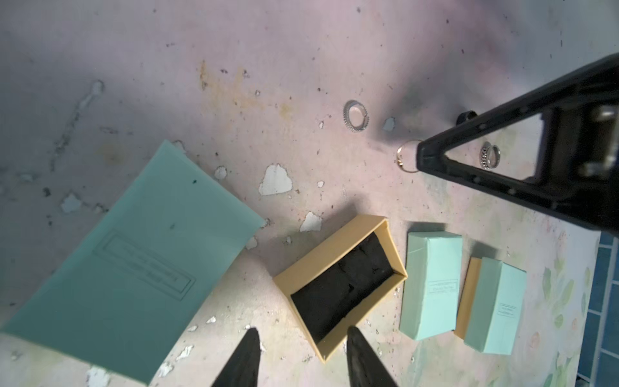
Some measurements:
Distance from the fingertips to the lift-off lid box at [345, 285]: two inches.
